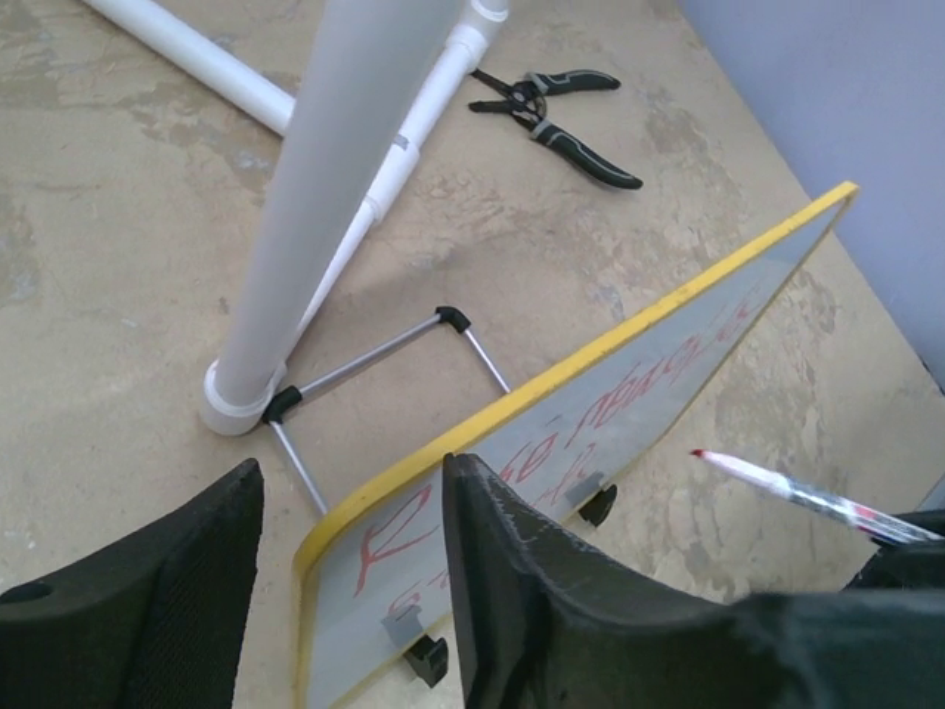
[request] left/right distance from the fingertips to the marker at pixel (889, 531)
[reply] Looks like 205 mm to the right.
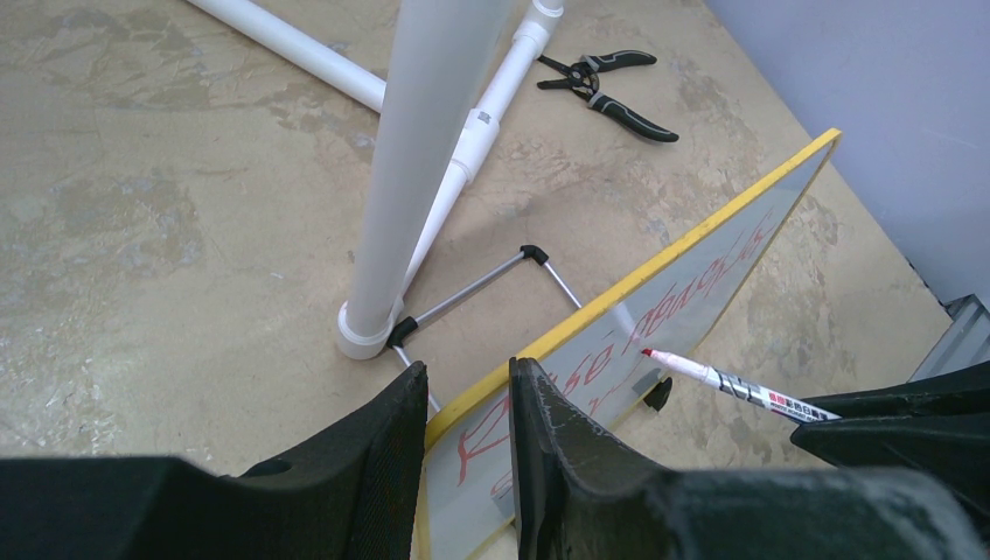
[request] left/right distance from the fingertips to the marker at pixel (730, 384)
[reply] Looks like 122 mm to the right.
